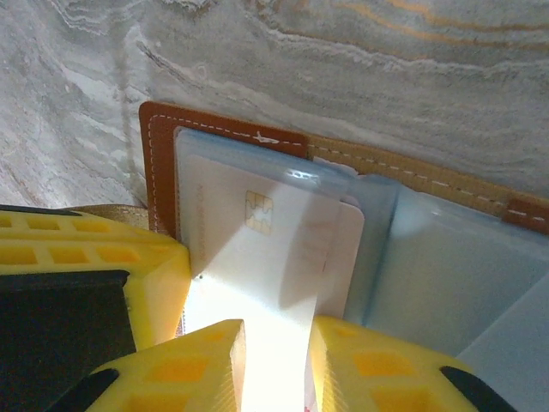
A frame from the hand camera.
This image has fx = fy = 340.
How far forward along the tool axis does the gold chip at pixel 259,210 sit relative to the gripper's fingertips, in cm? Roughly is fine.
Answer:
1 centimetre.
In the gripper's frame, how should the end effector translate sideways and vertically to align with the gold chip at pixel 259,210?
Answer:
Move 0.005 metres to the left and 0.033 metres up.
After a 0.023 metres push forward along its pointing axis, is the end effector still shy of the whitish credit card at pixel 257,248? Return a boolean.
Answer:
False
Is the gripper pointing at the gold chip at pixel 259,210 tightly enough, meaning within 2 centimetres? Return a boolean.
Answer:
False
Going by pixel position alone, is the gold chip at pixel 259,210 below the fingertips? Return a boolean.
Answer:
False.
